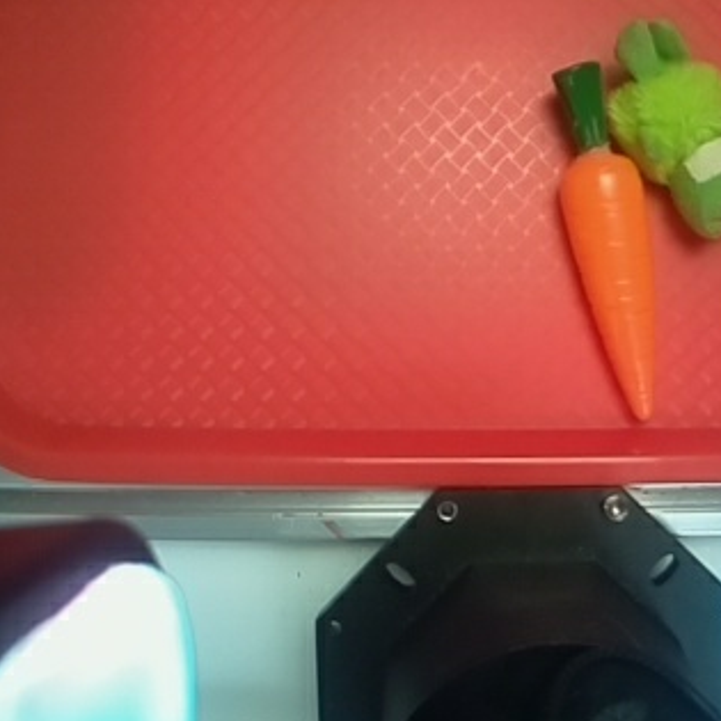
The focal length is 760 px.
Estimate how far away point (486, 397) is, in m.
0.279
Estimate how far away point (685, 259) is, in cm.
28.3
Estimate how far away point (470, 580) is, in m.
0.254
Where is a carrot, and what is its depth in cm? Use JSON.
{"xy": [603, 193], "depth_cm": 26.2}
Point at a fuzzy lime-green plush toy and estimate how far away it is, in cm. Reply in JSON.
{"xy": [678, 120], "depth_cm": 25.5}
